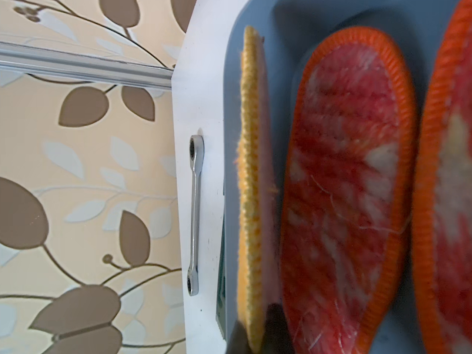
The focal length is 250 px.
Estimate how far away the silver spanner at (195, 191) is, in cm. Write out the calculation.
Actual size ≈ 21.4 cm
Opposite edges: (194, 295), (197, 134)
Apparent size = sqrt((197 - 194)^2 + (295 - 134)^2) = 161 px
Depth = focal length * actual size / apparent size = 250 * 21.4 / 161 = 33.2 cm
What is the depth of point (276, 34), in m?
0.123
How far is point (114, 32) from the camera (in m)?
0.412
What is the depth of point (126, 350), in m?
0.489
